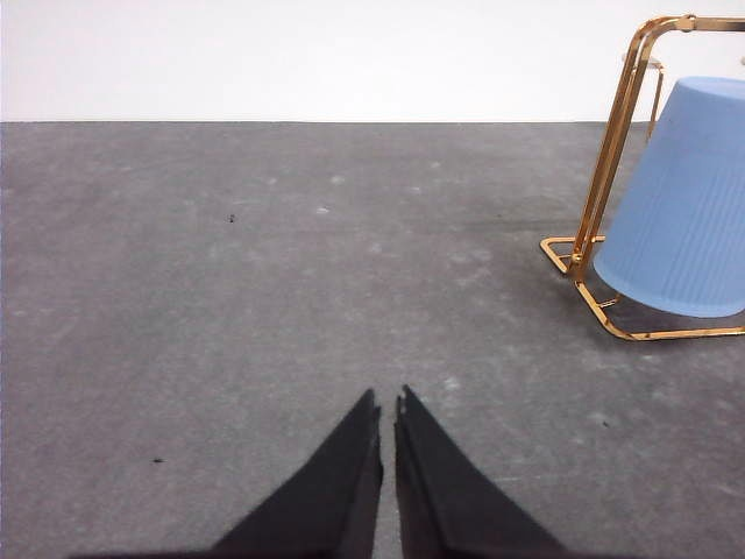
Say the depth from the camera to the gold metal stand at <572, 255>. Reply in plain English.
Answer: Depth: 38.5 centimeters.
